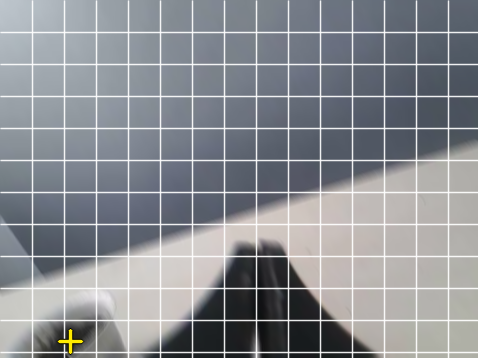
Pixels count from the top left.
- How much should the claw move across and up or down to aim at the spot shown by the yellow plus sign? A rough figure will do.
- 21 cm to the left and 28 cm down
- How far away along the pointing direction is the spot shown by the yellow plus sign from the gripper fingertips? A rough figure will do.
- 27 cm
